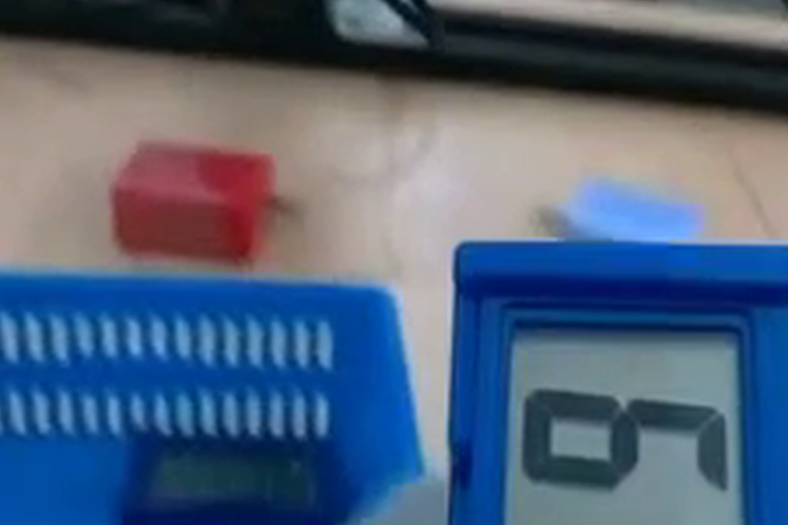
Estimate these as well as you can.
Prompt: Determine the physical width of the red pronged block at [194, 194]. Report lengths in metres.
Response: About 0.06 metres.

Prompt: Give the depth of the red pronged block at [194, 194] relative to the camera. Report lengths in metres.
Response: About 0.42 metres.

